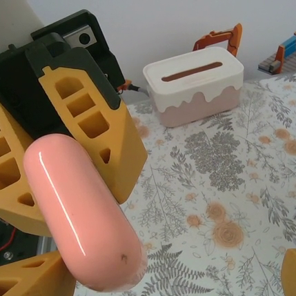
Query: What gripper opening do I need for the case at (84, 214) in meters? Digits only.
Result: 0.021
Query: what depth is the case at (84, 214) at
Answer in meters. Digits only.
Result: 0.080
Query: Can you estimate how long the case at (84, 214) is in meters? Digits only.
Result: 0.059
